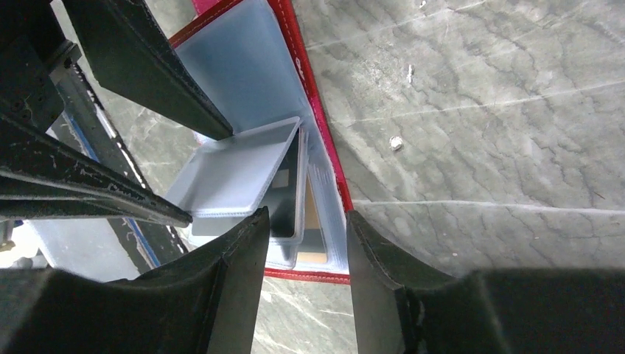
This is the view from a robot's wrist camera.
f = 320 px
The depth of the spot at <489, 31> is 10.7 cm.
The spot at <603, 36> appears at a camera distance of 9.2 cm.
The distance from the camera to the spot at <522, 112> is 10.9 cm.
The camera's distance to the spot at <109, 119> is greater than its distance to the spot at <428, 67> by 16.1 cm.
Relative to the camera, the spot at <93, 180> sits at a depth of 11.6 cm.
The distance between the lens and the spot at <593, 21> is 9.2 cm.
The spot at <93, 180> lies at a distance from the spot at <489, 31> of about 14.9 cm.
